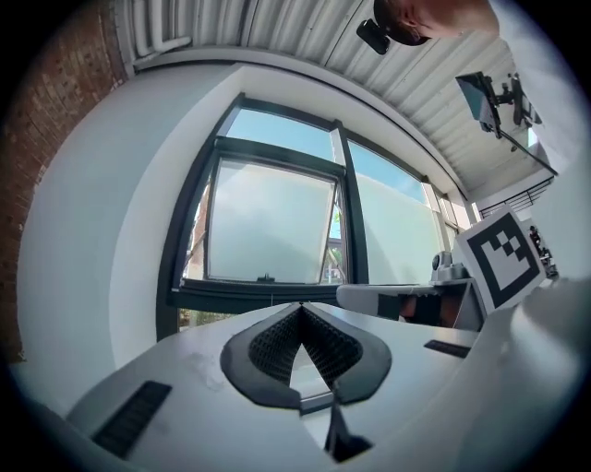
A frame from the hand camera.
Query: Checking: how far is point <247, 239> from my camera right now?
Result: The depth is 86.0 cm.
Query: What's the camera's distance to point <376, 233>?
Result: Depth: 94.7 cm.
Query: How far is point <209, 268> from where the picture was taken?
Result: I'd estimate 79.2 cm.
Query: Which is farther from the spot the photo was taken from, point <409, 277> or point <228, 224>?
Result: Point <409, 277>, it's more distant.
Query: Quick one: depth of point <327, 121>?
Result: The camera is 112.3 cm from point <327, 121>.
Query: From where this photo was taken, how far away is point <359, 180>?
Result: Roughly 104.5 cm.
